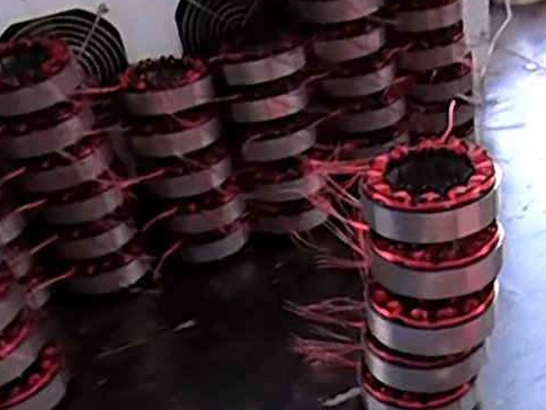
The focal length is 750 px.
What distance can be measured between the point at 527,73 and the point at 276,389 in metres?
0.579

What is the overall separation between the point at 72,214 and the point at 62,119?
0.294ft

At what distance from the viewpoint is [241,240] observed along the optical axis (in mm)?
746

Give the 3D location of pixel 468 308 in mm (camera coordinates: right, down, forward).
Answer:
(124, 65, 463)

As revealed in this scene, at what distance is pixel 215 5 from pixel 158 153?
0.163 m

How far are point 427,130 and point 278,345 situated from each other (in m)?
0.259

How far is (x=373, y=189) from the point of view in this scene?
458mm

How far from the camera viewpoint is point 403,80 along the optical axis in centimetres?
75.8

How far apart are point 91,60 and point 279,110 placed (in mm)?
178

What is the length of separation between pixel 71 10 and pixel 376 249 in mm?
392

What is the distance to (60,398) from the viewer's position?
60.5cm

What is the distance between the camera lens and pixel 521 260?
2.192 feet

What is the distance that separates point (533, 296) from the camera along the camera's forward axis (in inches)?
24.55

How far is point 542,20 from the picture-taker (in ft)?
3.635

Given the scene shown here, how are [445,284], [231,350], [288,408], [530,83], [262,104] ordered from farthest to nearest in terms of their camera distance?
[530,83] → [262,104] → [231,350] → [288,408] → [445,284]

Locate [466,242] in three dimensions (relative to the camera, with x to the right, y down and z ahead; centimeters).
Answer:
(12.0, 2.3, 45.4)

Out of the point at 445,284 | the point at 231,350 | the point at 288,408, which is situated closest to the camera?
the point at 445,284

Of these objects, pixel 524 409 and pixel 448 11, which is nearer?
pixel 524 409

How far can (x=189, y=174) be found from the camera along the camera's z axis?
0.691m

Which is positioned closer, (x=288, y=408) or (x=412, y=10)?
(x=288, y=408)

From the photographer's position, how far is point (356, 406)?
1.813 ft

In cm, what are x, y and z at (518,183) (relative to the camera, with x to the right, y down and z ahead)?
(25.9, -2.4, 77.2)

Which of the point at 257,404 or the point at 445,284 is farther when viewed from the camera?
the point at 257,404
